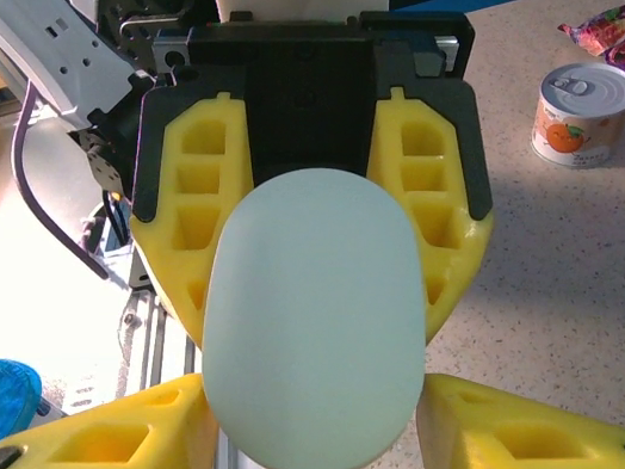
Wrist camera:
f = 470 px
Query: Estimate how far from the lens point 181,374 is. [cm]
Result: About 38.9 centimeters.
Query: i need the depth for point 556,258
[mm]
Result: About 379 millimeters.
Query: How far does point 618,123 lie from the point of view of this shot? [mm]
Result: About 389 millimeters.
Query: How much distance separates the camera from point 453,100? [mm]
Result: About 118 millimeters.
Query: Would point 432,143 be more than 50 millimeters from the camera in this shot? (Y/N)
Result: Y.
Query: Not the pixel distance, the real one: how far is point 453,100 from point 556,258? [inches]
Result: About 12.3 inches.
